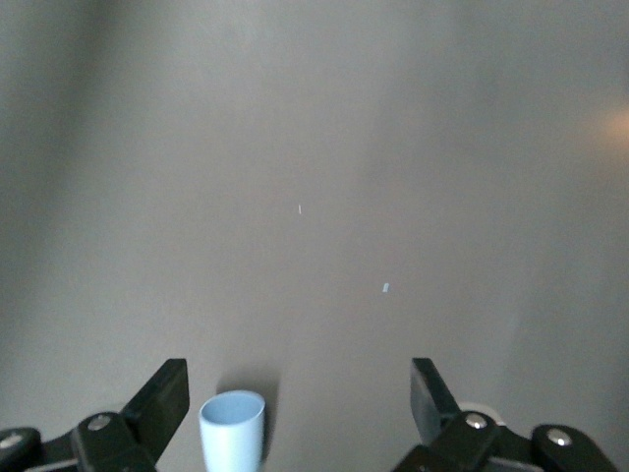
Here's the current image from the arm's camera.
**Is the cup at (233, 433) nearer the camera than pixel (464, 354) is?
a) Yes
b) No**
a

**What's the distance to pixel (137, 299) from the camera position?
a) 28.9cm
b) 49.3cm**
b

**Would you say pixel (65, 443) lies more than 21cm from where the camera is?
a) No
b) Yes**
a

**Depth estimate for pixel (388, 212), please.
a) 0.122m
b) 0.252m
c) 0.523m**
c

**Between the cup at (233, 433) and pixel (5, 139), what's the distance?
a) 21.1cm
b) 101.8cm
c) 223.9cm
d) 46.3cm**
d

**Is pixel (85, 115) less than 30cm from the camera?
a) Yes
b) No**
b

